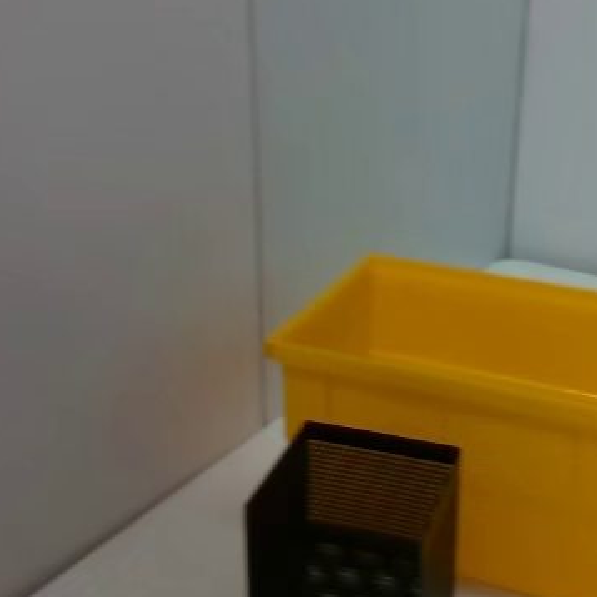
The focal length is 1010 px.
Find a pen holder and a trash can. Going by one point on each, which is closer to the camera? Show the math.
Pen holder: pixel (361, 582), depth ≈ 38.8 cm
Trash can: pixel (502, 434), depth ≈ 47.6 cm
Compare the depths: 38.8 < 47.6
Answer: pen holder
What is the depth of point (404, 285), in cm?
61.1
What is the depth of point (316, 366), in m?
0.499
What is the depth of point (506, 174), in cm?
95.3
